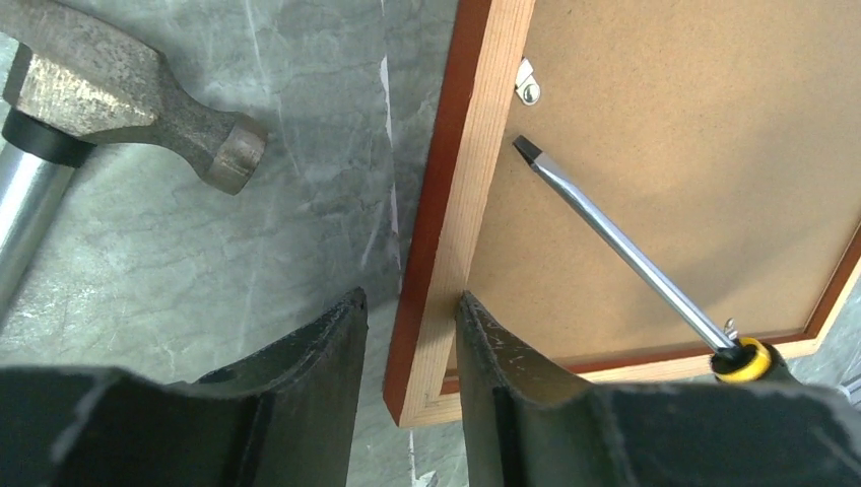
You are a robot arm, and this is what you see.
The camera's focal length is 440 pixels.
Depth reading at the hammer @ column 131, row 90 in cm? approx. 9.2 cm
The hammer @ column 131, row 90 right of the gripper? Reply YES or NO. NO
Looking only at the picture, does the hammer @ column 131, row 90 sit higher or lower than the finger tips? higher
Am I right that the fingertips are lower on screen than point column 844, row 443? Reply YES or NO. NO
